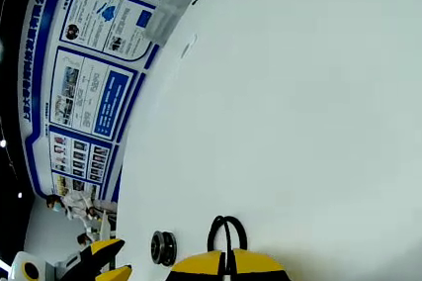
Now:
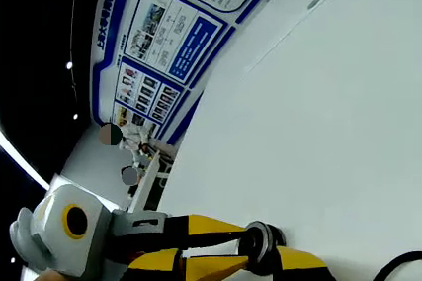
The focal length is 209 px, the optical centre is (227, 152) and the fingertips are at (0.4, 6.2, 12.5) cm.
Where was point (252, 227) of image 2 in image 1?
[154, 236]
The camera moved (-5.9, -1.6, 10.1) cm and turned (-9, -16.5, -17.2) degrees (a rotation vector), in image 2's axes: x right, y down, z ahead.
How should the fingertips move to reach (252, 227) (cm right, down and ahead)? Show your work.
In image 1: (154, 236)
Lens distortion: too large to triangulate
Estimated depth ≈ 16.1 cm
Right of the camera ≈ 2.0 cm
Down from the camera ≈ 6.1 cm
Offset = (right, down, depth) − fingertips = (2.0, 6.1, 16.1) − (0.4, 6.2, 12.5) = (1.6, -0.1, 3.6) cm
Would closing now pinch that exact spot? no
